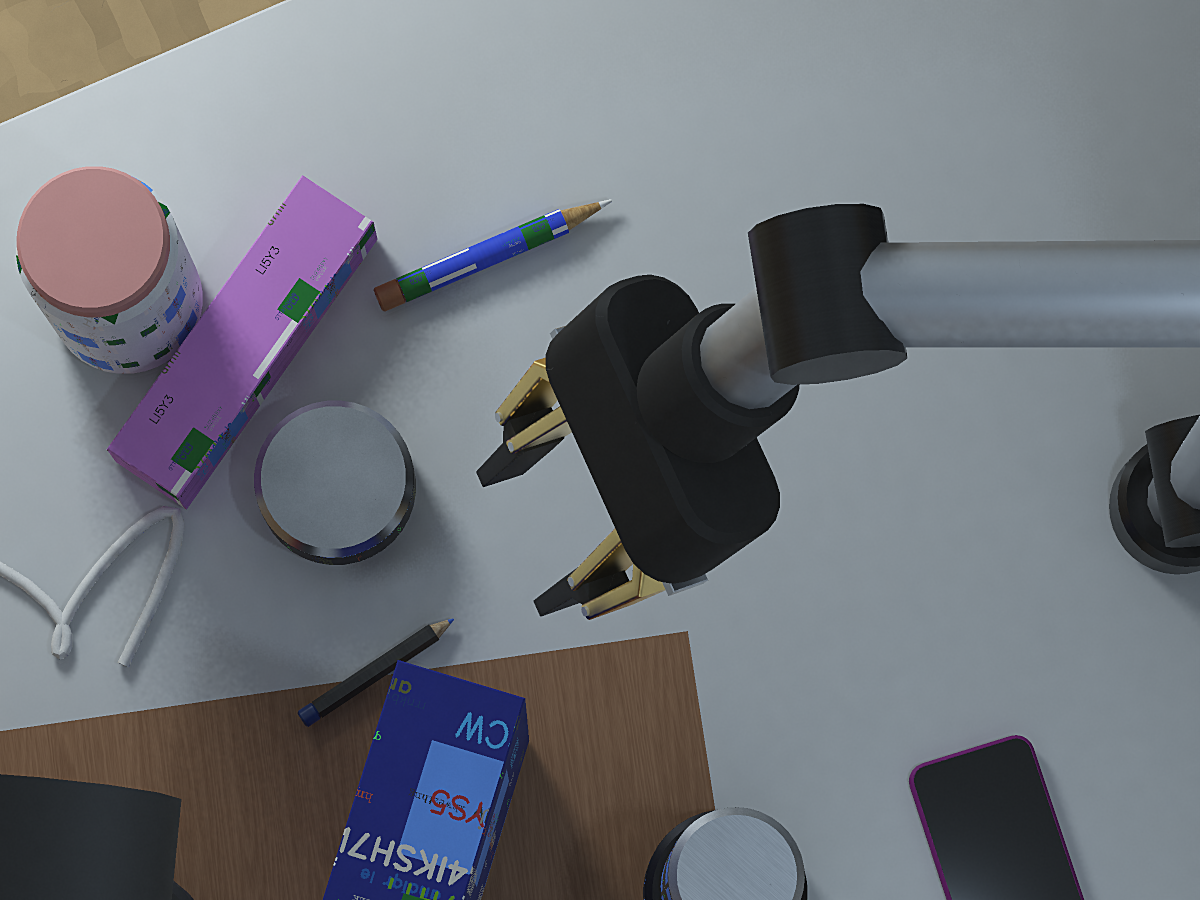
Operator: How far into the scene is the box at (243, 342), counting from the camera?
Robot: 1.71 meters
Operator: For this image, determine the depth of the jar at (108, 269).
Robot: 1.61 meters
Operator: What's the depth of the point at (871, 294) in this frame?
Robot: 1.25 meters
